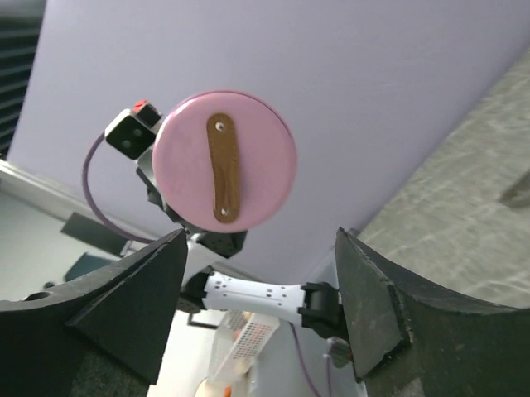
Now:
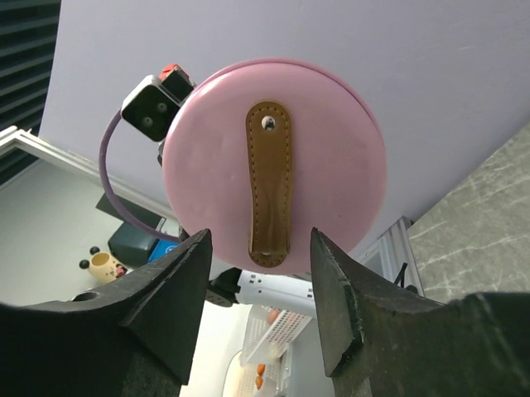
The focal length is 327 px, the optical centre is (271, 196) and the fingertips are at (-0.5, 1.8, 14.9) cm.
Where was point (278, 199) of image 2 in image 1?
[230, 175]
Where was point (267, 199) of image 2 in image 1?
[223, 175]
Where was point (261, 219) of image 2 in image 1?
[219, 187]
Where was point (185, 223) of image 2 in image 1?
[168, 200]
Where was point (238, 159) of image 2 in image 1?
[203, 151]
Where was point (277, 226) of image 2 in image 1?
[231, 193]
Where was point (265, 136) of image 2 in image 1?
[218, 134]
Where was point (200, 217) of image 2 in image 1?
[179, 194]
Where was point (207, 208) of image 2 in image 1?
[183, 186]
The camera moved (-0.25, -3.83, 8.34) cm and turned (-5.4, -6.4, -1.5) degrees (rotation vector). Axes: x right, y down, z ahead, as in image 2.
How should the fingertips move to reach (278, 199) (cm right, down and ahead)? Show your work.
In image 1: (230, 175)
Lens distortion: small
Corrected for the turn = (230, 175) rotated by (5.4, 6.4, 1.5) degrees = (267, 143)
Shift in y = 143 - 199 = -56 px
Pixels from centre = 143 - 196 = -53 px
Depth = (focal length × move down - pixels from centre × move ahead) / shift = (327 × (-3.83) - (-53) × 8.34) / (-56) = (-1252.41 - (-442.02)) / (-56) = -810.39 / (-56) = 14.5 cm
Right of the camera = (x - centre x) × depth / focal length = (278 - 271) × 14.5 / 327 = 0.3 cm
Down from the camera = (y - centre y) × depth / focal length = (199 - 196) × 14.5 / 327 = 0.1 cm
Offset = (right, down, depth) - fingertips = (0.3, 0.1, 14.5) - (-0.5, 1.8, 14.9) = (0.8, -1.7, -0.4) cm
Is that point where the fingertips would close? maybe
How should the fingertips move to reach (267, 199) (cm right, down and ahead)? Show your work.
In image 1: (223, 175)
Lens distortion: small
Corrected for the turn = (223, 175) rotated by (5.4, 6.4, 1.5) degrees = (261, 143)
Shift in y = 143 - 199 = -56 px
Pixels from centre = 143 - 196 = -53 px
Depth = (focal length × move down - pixels from centre × move ahead) / shift = (327 × (-3.83) - (-53) × 8.34) / (-56) = (-1252.41 - (-442.02)) / (-56) = -810.39 / (-56) = 14.5 cm
Right of the camera = (x - centre x) × depth / focal length = (267 - 271) × 14.5 / 327 = -0.2 cm
Down from the camera = (y - centre y) × depth / focal length = (199 - 196) × 14.5 / 327 = 0.1 cm
Offset = (right, down, depth) - fingertips = (-0.2, 0.1, 14.5) - (-0.5, 1.8, 14.9) = (0.3, -1.7, -0.4) cm
Is that point where the fingertips would close? maybe
